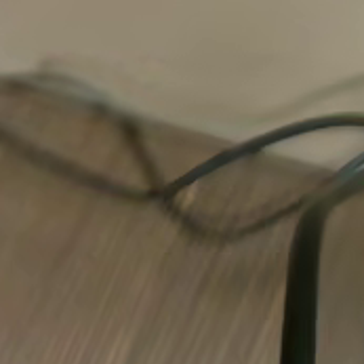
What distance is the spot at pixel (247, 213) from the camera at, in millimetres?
319 millimetres, roughly.
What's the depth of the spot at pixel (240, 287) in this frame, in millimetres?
The camera is 304 millimetres from the spot at pixel (240, 287).
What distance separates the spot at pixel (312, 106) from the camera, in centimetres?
It's 28.2 centimetres away.
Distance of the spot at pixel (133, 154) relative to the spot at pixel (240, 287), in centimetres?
Best guess: 8.8 centimetres.
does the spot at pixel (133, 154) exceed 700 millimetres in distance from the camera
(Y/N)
N
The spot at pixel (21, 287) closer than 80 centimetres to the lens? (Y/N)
Y
